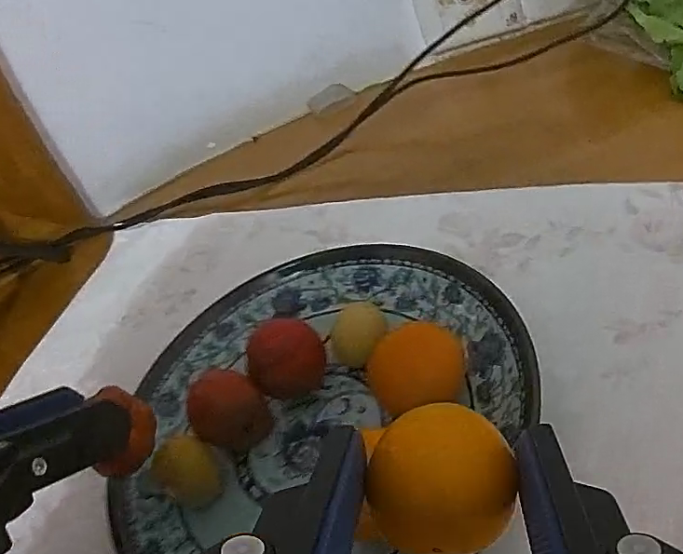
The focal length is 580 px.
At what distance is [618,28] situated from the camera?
0.323 meters

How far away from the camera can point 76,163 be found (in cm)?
46.6

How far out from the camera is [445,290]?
0.226 metres

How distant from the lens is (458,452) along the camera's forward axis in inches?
4.16

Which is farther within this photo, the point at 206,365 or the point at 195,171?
the point at 195,171

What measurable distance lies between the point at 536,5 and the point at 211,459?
0.436 meters

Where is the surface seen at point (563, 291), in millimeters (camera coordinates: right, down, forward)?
(88, 6, 219)

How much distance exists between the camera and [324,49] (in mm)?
451

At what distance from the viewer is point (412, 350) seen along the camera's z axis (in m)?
0.187

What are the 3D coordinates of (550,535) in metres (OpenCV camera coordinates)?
(0.032, 0.041, 0.080)

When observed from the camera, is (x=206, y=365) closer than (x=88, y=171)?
Yes

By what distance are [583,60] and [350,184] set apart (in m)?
0.197

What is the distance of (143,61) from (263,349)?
326 millimetres

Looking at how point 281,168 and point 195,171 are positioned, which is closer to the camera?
point 281,168

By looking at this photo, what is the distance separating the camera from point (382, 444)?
0.114 metres

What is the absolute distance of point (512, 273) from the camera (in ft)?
0.784

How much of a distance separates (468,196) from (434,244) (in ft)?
0.125

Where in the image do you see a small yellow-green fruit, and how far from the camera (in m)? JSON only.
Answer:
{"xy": [184, 468], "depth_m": 0.196}
